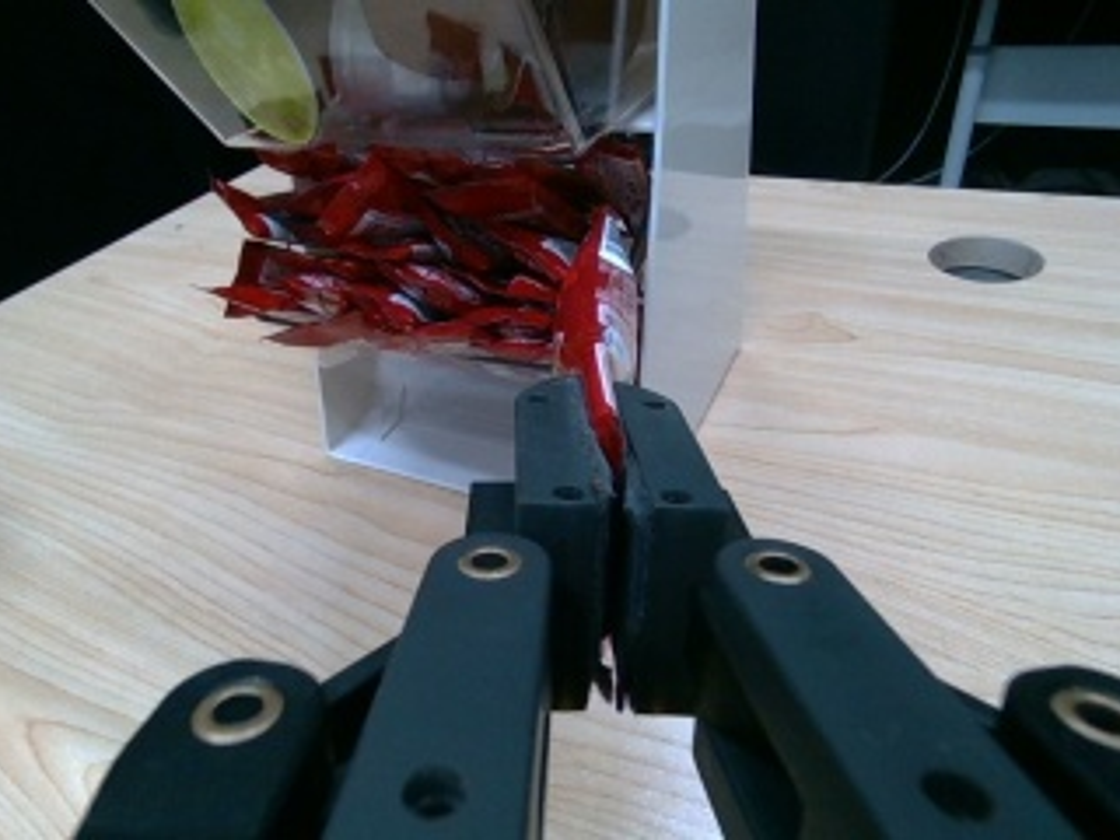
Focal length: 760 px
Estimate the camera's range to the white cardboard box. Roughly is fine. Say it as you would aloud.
Thirty-two centimetres.

